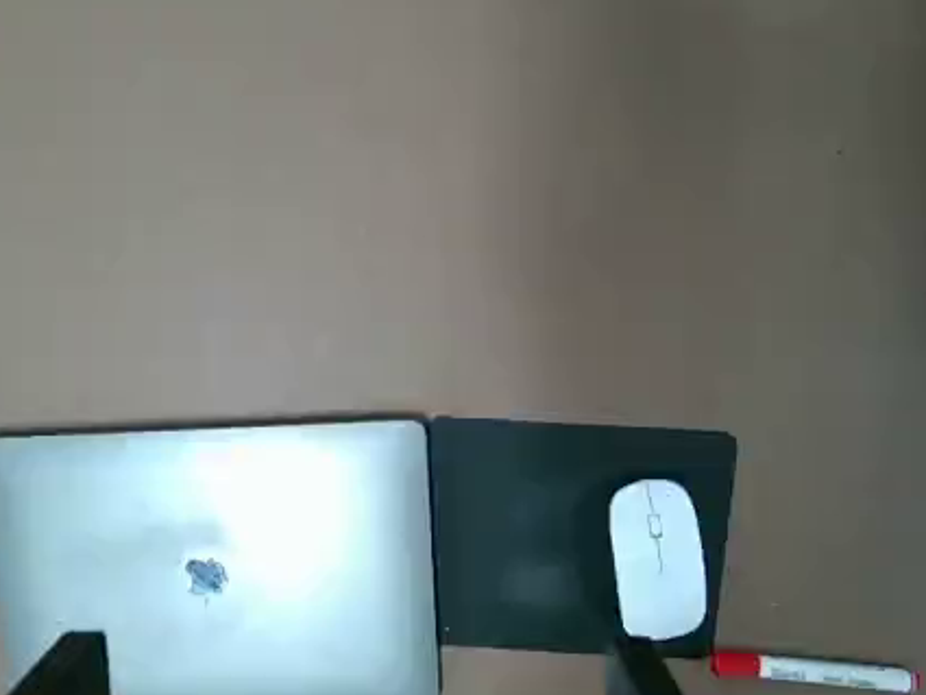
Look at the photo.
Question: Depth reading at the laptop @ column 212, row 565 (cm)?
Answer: It's roughly 57.4 centimetres from the lens.

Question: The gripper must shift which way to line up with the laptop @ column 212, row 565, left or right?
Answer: For the laptop @ column 212, row 565, it's left.

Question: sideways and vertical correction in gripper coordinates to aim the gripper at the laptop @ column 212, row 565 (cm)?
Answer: Go 13.2 centimetres left and 13.5 centimetres down.

